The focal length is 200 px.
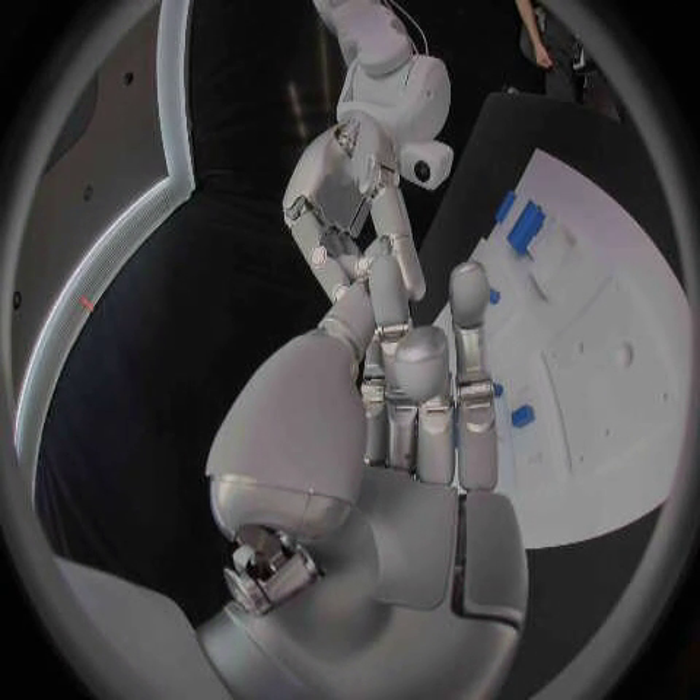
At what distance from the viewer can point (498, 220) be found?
0.849ft

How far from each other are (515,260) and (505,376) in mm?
143

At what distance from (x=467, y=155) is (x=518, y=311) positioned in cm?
46.4

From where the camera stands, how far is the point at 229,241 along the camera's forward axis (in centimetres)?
103.2

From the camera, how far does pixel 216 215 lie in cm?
110.2

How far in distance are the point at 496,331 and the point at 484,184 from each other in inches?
11.41

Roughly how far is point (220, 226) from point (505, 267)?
4.976ft

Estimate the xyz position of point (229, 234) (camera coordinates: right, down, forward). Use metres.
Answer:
(-0.800, -0.606, 1.052)

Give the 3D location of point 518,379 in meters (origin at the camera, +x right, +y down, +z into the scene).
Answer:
(0.207, 0.029, 0.194)

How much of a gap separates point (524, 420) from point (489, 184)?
0.39 meters

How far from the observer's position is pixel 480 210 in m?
0.34

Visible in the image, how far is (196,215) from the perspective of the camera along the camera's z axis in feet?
3.63

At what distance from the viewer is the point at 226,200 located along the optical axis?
3.774 ft

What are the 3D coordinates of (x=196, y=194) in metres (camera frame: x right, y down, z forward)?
(-1.369, -1.090, 1.188)

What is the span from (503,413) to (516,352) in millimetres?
66

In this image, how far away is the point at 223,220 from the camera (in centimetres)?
108.5

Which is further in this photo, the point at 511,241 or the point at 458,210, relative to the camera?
the point at 458,210

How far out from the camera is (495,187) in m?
0.28

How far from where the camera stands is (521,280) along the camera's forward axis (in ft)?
0.69
